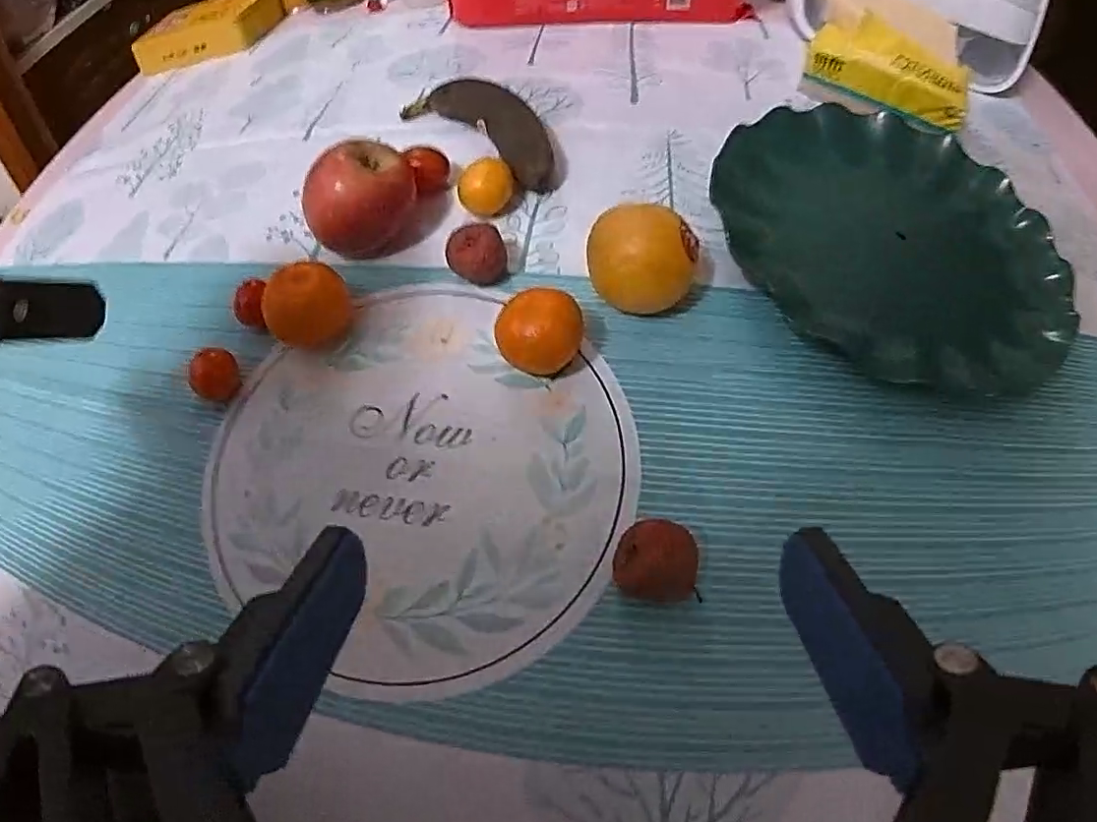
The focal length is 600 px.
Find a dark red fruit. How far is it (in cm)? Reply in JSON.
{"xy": [655, 558], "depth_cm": 20.1}
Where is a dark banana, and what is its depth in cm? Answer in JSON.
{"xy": [508, 133], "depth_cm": 34.7}
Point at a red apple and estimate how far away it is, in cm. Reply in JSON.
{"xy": [357, 197], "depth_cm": 28.5}
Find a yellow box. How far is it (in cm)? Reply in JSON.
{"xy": [208, 29], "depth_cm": 50.7}
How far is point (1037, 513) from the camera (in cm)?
22.0
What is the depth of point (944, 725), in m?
0.056
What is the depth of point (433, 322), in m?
0.295
